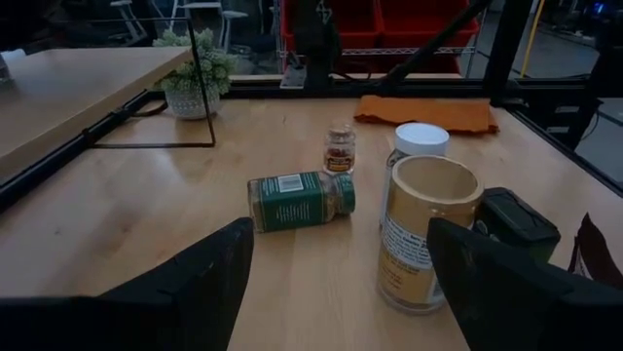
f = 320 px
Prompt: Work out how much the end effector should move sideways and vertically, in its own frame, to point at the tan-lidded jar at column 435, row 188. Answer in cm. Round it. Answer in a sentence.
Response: To line the gripper up with the tan-lidded jar at column 435, row 188 in its own frame, it should move 8 cm to the right and 3 cm down.

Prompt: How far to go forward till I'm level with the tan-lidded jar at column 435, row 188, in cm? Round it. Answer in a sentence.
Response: The axial distance from the jaws to the tan-lidded jar at column 435, row 188 is 11 cm.

